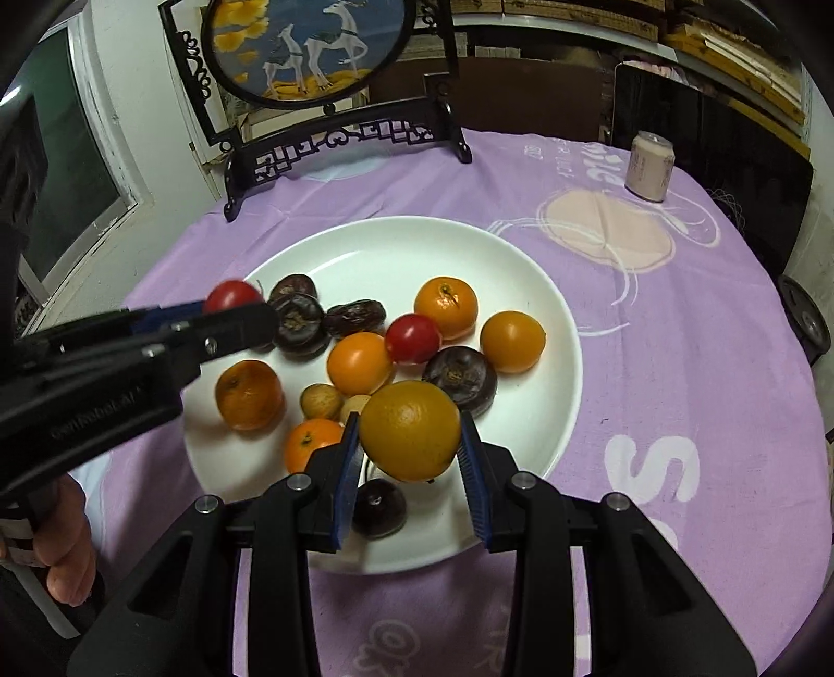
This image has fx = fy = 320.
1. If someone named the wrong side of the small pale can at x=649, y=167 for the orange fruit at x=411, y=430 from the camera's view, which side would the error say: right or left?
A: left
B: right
B
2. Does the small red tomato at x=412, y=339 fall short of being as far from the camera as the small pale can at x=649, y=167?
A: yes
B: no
A
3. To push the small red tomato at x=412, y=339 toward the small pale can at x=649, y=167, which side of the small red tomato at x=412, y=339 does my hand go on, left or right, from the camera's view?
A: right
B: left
B
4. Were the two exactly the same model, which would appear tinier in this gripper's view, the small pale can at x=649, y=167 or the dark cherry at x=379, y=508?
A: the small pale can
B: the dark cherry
A
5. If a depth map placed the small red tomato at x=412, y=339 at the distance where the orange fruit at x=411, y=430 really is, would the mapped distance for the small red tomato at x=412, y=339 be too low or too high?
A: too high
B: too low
B
